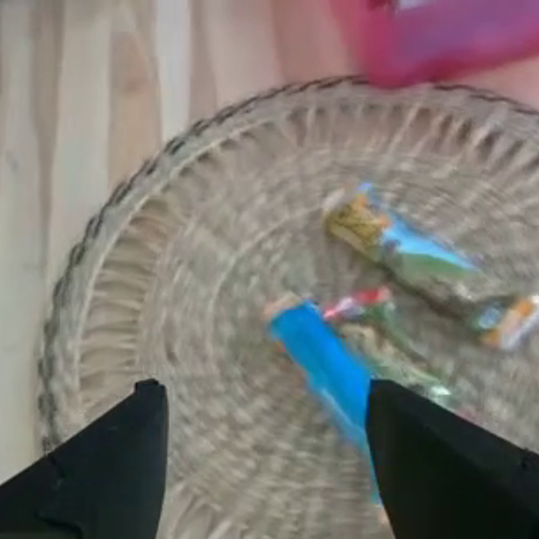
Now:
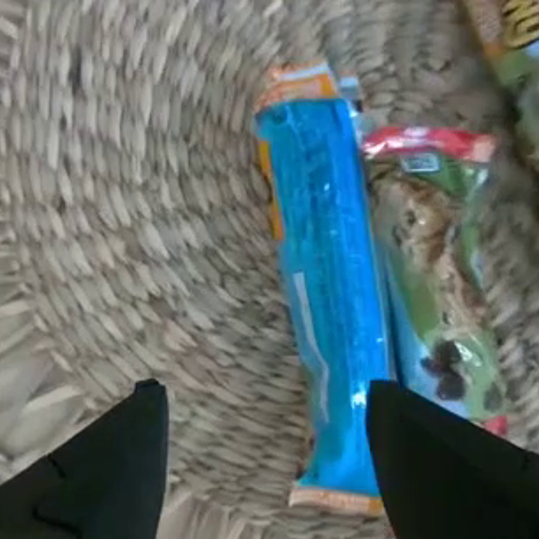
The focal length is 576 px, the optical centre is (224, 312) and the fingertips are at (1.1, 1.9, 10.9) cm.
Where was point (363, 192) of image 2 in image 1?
[334, 336]
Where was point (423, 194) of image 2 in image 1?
[363, 323]
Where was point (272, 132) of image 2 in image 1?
[278, 332]
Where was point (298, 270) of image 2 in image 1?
[321, 386]
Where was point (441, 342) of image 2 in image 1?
[409, 386]
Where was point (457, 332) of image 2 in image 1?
[415, 377]
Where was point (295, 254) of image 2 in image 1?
[316, 380]
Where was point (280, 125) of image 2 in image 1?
[281, 326]
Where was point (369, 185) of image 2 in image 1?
[336, 333]
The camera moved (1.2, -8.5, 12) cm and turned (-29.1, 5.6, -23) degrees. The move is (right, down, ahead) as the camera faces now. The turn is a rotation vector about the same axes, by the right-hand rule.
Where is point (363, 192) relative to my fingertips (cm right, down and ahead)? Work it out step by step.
Match in image 1: (334, 336)
Lens distortion: small
Without the rotation = (334, 336) rotated by (29.1, -5.6, 23) degrees = (327, 69)
Shift in y = 69 - 192 = -123 px
Pixels from centre = 69 - 312 = -243 px
Depth = (focal length × move down - pixels from centre × move ahead) / shift = (576 × (-8.5) - (-243) × 12) / (-123) = (-4896 - (-2916)) / (-123) = -1980 / (-123) = 16.1 cm
Right of the camera = (x - centre x) × depth / focal length = (363 - 224) × 16.1 / 576 = 3.9 cm
Down from the camera = (y - centre y) × depth / focal length = (192 - 312) × 16.1 / 576 = -3.4 cm
Offset = (right, down, depth) - fingertips = (3.9, -3.4, 16.1) - (1.1, 1.9, 10.9) = (2.8, -5.3, 5.2) cm
Between the fingers? no
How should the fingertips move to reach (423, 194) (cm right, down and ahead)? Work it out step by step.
Match in image 1: (363, 323)
Lens distortion: small
Without the rotation = (363, 323) rotated by (29.1, -5.6, 23) degrees = (362, 68)
Shift in y = 68 - 194 = -126 px
Pixels from centre = 68 - 312 = -244 px
Depth = (focal length × move down - pixels from centre × move ahead) / shift = (576 × (-8.5) - (-244) × 12) / (-126) = (-4896 - (-2928)) / (-126) = -1968 / (-126) = 15.6 cm
Right of the camera = (x - centre x) × depth / focal length = (423 - 224) × 15.6 / 576 = 5.4 cm
Down from the camera = (y - centre y) × depth / focal length = (194 - 312) × 15.6 / 576 = -3.2 cm
Offset = (right, down, depth) - fingertips = (5.4, -3.2, 15.6) - (1.1, 1.9, 10.9) = (4.3, -5.1, 4.7) cm
Between the fingers? no
